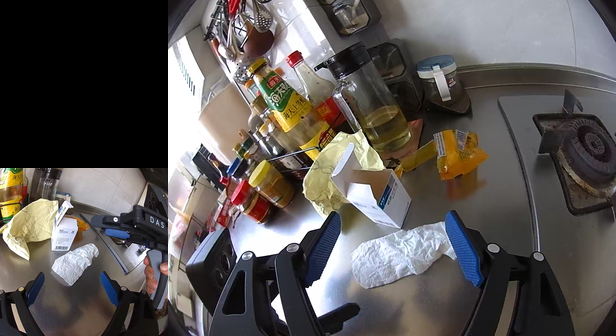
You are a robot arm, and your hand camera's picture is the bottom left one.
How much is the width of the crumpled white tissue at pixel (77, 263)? roughly 0.056 meters
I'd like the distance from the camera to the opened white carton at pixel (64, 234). roughly 0.160 meters
